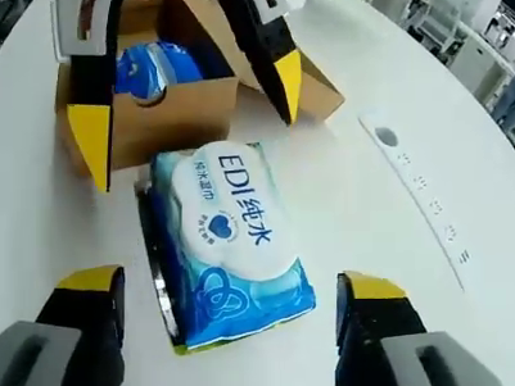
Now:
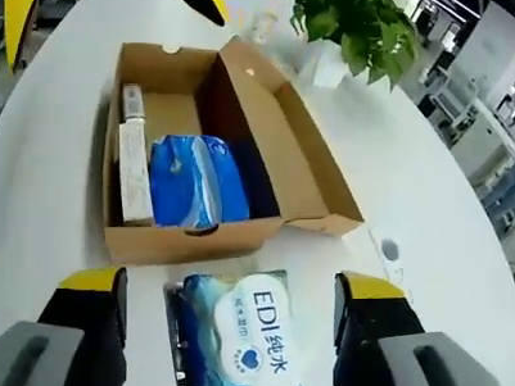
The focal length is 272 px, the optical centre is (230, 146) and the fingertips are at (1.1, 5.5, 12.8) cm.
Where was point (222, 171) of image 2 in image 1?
[178, 62]
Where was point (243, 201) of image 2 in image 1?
[197, 75]
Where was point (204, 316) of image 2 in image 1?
[165, 189]
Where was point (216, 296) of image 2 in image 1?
[174, 163]
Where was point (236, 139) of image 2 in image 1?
[193, 42]
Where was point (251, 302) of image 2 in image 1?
[215, 165]
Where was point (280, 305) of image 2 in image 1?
[254, 171]
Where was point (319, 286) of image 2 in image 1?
[302, 175]
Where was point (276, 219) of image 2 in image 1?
[232, 80]
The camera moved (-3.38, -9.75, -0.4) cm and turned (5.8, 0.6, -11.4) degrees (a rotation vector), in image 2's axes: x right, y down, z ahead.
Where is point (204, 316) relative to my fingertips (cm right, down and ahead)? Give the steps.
Match in image 1: (165, 189)
Lens distortion: too large to triangulate
Estimated depth ~ 18.4 cm
Right of the camera ~ -2.1 cm
Down from the camera ~ 13.4 cm
Offset = (right, down, depth) - fingertips = (-2.1, 13.4, 18.4) - (1.1, 5.5, 12.8) = (-3.2, 7.9, 5.6) cm
Between the fingers? no
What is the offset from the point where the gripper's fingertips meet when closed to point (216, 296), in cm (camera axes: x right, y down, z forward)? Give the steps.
Match in image 1: (174, 163)
Lens distortion: too large to triangulate
Estimated depth ~ 19.3 cm
Right of the camera ~ -1.2 cm
Down from the camera ~ 12.0 cm
Offset = (right, down, depth) - fingertips = (-1.2, 12.0, 19.3) - (1.1, 5.5, 12.8) = (-2.3, 6.5, 6.5) cm
Between the fingers? no
